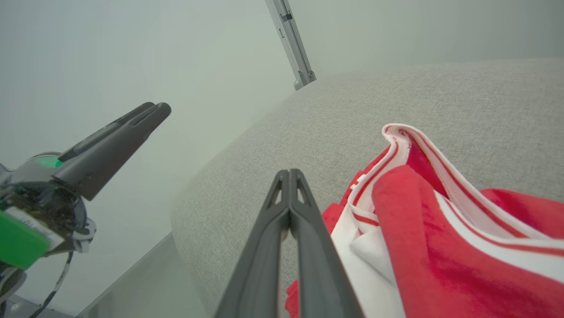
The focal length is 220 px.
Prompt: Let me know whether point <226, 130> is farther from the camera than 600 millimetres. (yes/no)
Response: yes

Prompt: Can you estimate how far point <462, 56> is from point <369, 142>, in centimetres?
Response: approximately 60.0 centimetres

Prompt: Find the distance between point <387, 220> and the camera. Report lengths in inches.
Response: approximately 4.6 inches

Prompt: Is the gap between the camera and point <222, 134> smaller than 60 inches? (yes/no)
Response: yes

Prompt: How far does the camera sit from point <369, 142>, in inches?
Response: approximately 10.3 inches

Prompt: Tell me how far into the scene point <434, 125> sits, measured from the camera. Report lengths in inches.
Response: approximately 9.3 inches

